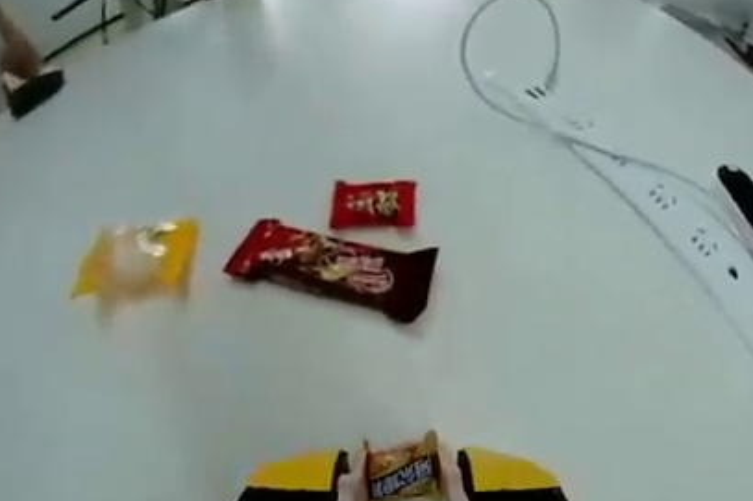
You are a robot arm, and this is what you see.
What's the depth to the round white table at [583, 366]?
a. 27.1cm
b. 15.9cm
b.

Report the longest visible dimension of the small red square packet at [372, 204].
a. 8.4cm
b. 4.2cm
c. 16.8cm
b.

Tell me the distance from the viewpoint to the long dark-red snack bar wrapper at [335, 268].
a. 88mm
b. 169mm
b.

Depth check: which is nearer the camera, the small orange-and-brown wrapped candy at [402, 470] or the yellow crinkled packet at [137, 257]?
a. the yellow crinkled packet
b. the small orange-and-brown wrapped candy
b.

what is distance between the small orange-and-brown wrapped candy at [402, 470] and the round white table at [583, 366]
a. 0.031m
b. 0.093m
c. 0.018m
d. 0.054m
b.

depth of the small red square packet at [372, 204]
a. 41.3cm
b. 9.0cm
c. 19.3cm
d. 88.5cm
c.

